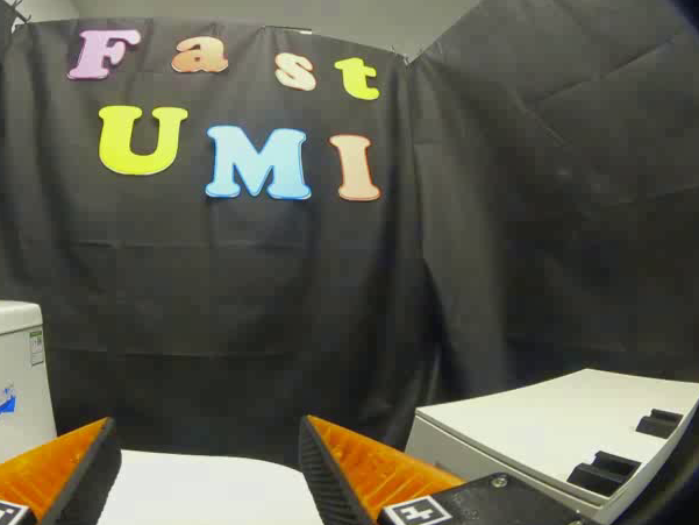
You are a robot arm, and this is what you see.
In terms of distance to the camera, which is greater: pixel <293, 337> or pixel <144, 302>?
pixel <293, 337>

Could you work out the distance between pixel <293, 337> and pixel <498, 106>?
106.4 centimeters

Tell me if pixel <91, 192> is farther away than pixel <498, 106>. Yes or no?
no

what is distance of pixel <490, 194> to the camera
109.0 centimeters

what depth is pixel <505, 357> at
95.6 centimeters

